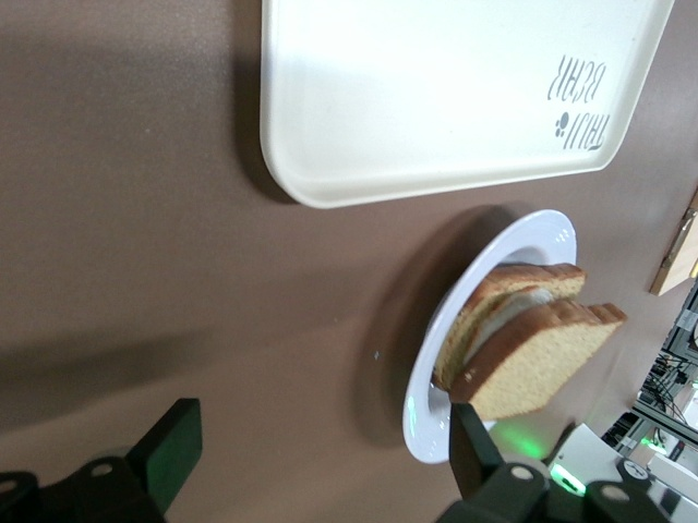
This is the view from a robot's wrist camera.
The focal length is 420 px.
From this vantage point, how far off is the plate? Give it in centimeters. It may not be in the frame, in which case answer 'absent'.
30.3 centimetres
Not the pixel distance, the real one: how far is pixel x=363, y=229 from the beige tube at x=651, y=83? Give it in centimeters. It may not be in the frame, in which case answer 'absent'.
absent
